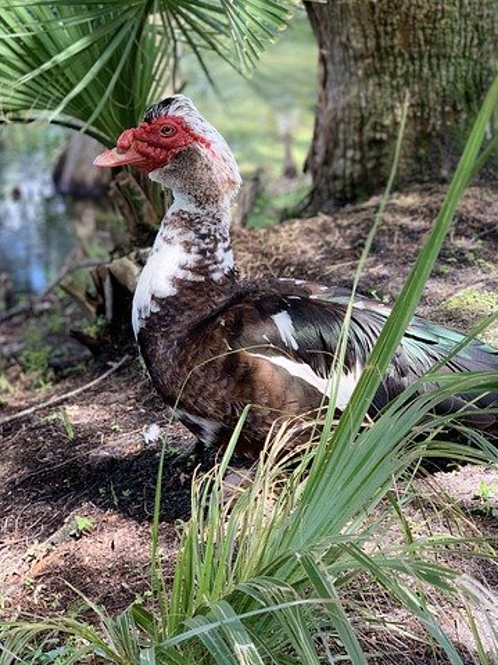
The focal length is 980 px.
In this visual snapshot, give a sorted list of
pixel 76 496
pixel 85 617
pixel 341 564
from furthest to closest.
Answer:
pixel 76 496, pixel 85 617, pixel 341 564

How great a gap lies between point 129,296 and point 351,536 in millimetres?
2999

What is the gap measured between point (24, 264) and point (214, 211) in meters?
5.66

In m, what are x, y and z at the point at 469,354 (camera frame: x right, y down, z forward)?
(0.69, 0.07, 3.08)

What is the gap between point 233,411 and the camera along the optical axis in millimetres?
2954

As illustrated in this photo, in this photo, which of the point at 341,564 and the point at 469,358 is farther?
the point at 469,358

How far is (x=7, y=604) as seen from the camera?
2895mm

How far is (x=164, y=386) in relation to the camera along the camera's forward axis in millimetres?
3081

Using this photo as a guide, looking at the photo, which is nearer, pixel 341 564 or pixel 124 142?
pixel 341 564

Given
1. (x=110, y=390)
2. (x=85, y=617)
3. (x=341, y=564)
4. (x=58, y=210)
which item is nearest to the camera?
(x=341, y=564)

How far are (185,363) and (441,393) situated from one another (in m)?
1.21

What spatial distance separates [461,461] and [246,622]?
119 cm

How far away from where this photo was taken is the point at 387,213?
5.13 meters

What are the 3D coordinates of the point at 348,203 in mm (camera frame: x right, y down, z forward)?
(566, -731, 5528)

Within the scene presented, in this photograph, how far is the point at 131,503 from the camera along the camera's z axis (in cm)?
339

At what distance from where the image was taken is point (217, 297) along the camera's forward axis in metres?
3.19

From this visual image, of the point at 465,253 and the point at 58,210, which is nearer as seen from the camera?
the point at 465,253

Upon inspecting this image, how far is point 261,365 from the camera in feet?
9.66

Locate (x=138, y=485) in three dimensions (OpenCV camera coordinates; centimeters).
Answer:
(-39, 54, 350)

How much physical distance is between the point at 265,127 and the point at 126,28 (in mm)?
8263

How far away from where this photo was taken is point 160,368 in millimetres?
3083

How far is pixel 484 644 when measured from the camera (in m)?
2.46

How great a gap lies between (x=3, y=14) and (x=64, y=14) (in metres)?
0.24
